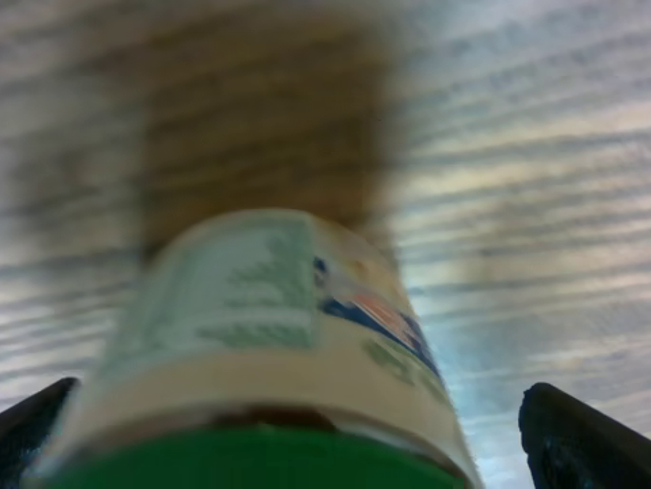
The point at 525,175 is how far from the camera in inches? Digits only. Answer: 4.0
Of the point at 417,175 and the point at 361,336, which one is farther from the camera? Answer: point at 417,175
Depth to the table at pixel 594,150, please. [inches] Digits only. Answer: 3.9
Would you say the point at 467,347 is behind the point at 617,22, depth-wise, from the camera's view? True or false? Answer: True.
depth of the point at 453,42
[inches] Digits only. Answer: 3.4
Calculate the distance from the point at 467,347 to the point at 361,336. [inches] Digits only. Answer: 2.7
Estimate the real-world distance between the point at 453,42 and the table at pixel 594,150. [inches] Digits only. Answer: 1.6
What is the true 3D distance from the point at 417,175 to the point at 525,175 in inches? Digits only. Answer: 1.0
